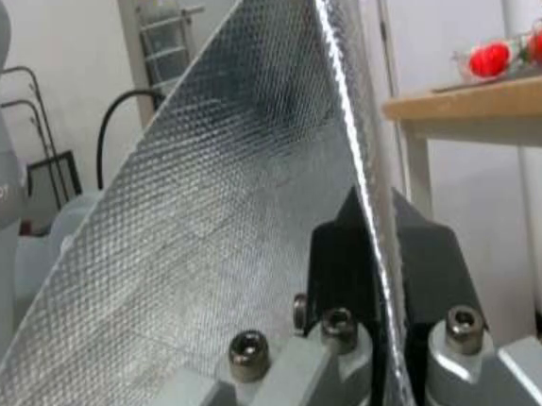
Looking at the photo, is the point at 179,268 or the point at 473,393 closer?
the point at 473,393

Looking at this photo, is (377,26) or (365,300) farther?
(377,26)

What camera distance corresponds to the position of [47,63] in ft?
11.812

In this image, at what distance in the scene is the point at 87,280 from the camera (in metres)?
0.166

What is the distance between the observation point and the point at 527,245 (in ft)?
4.743

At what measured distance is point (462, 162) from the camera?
4.599 ft

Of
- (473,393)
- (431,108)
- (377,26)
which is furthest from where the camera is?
(377,26)

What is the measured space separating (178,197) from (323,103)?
58 millimetres

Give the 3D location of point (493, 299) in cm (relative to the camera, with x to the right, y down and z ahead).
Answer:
(75.0, 24.6, 145.4)

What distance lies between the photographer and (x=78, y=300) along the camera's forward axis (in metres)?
0.165

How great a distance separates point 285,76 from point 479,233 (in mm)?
1450

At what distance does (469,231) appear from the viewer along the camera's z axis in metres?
1.425

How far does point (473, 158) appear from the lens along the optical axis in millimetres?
1397

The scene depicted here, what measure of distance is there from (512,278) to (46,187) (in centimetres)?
245.2

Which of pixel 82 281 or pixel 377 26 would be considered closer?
pixel 82 281

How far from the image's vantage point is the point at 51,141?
361.2cm

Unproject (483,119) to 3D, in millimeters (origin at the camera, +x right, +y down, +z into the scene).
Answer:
(227, -66, 459)

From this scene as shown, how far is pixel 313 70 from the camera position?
0.155 meters

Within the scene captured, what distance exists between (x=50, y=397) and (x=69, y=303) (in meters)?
0.023

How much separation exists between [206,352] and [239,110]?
6.7 centimetres

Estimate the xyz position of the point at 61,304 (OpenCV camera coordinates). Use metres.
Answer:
(-0.069, 0.025, 0.165)

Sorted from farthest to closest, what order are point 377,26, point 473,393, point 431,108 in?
1. point 377,26
2. point 431,108
3. point 473,393

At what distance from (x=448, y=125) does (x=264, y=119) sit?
0.463m
